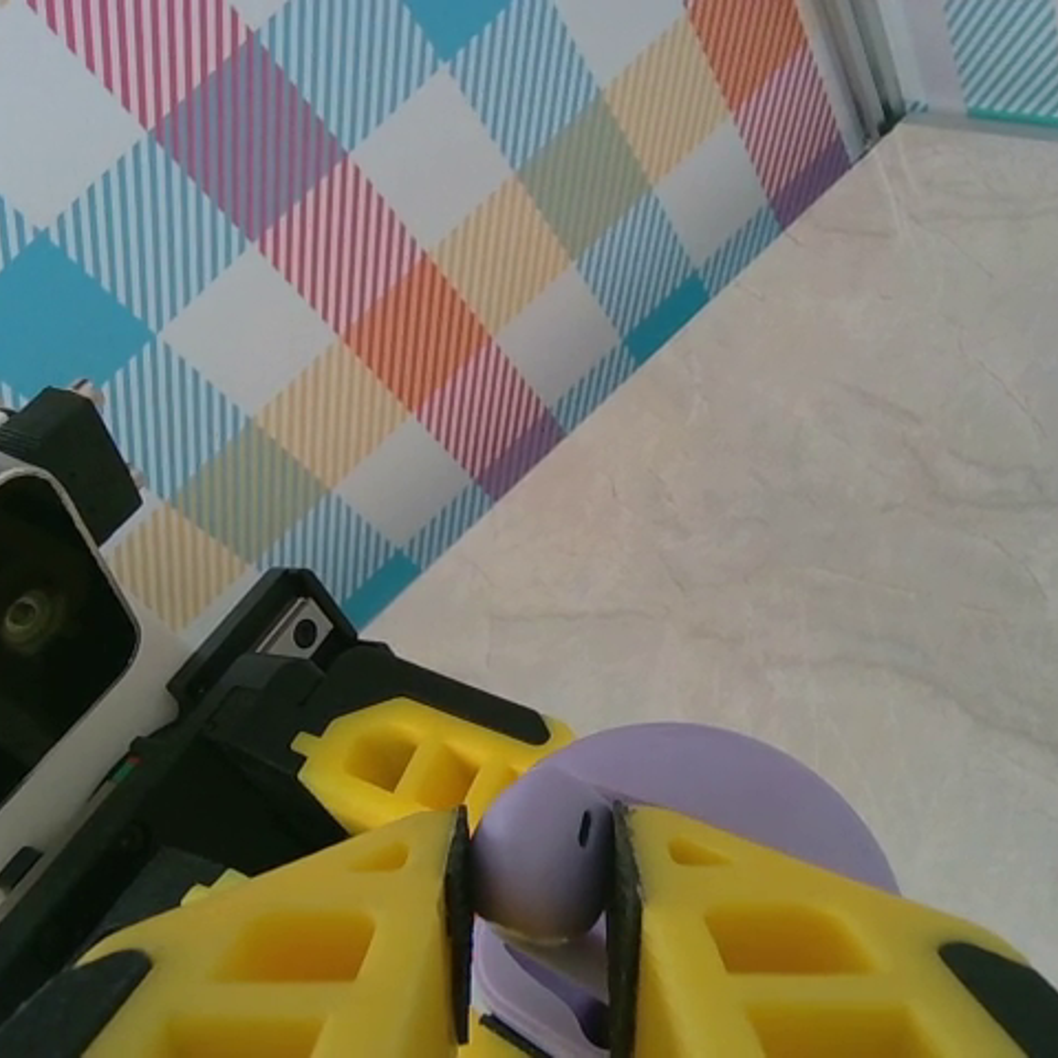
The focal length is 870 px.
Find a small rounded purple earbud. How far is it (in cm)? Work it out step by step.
Pixel: (543, 843)
Edge pixels: (543, 768), (543, 942)
Span in pixels = 942 − 768 = 174 px
True span ≈ 1.6 cm
Depth = focal length × true span / span in pixels = 870 × 1.6 / 174 = 8.0 cm
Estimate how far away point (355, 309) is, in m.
0.622
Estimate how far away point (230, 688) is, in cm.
14.8
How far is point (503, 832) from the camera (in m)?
0.082
